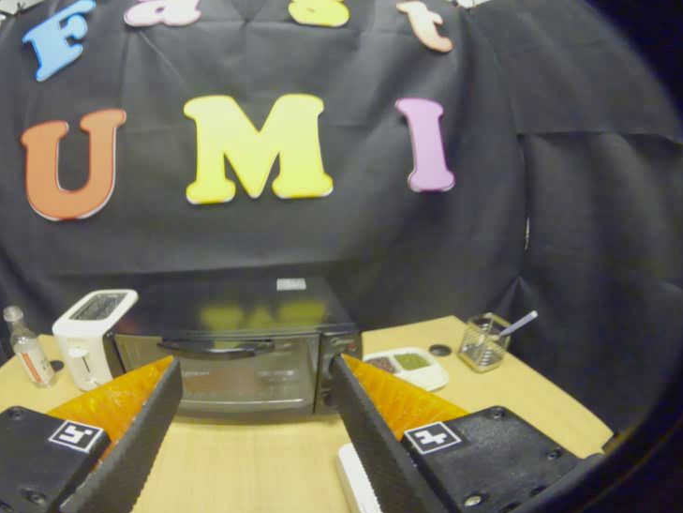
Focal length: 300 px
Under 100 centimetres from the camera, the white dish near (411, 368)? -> yep
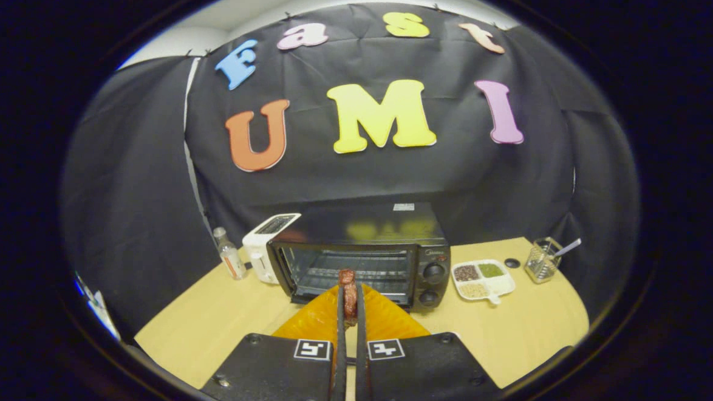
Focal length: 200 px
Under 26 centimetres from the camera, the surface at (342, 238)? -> nope
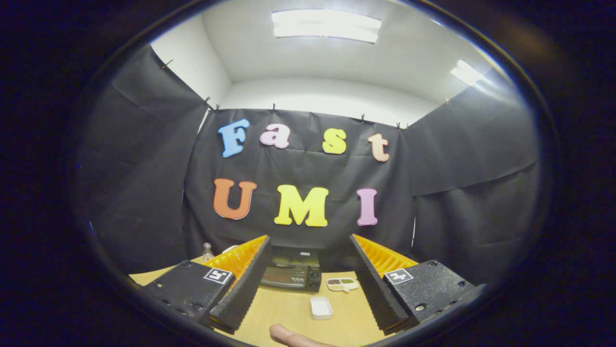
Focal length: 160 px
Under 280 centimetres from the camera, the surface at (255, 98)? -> yep
